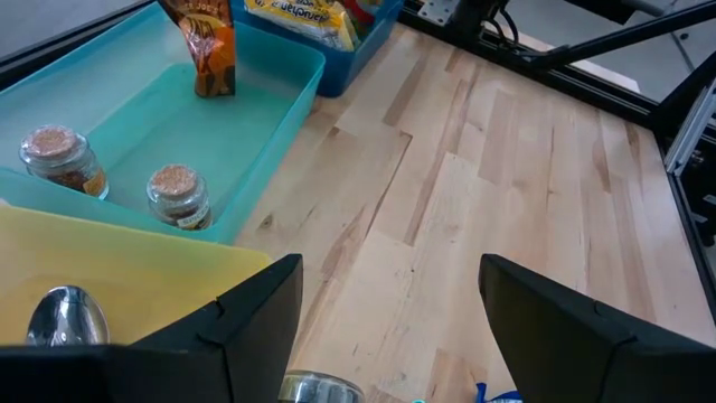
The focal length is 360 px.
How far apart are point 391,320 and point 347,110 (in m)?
0.261

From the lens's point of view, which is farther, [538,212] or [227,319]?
[538,212]

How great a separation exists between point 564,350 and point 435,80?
52.0cm

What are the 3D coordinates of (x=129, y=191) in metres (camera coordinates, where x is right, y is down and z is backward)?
(-0.197, -0.011, -0.305)

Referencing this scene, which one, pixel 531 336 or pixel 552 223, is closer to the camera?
pixel 531 336

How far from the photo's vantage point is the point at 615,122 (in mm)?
593

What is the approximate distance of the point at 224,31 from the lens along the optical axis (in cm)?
34.7

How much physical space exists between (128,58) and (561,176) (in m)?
0.513

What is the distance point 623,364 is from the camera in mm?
56

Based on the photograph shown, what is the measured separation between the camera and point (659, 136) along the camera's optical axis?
1.938ft

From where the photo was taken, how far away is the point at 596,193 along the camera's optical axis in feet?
1.507

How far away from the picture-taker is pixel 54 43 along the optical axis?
0.369 meters

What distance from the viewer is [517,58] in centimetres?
60.6

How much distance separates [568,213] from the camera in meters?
0.421

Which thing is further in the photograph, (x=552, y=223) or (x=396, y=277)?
(x=552, y=223)

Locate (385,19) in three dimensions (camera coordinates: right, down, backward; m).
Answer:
(0.032, -0.244, -0.475)

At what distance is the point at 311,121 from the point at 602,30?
3.067 feet

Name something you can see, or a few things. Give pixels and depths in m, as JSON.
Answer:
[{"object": "teal tray", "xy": [242, 123], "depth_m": 0.384}, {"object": "orange packet", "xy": [207, 50], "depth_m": 0.357}]
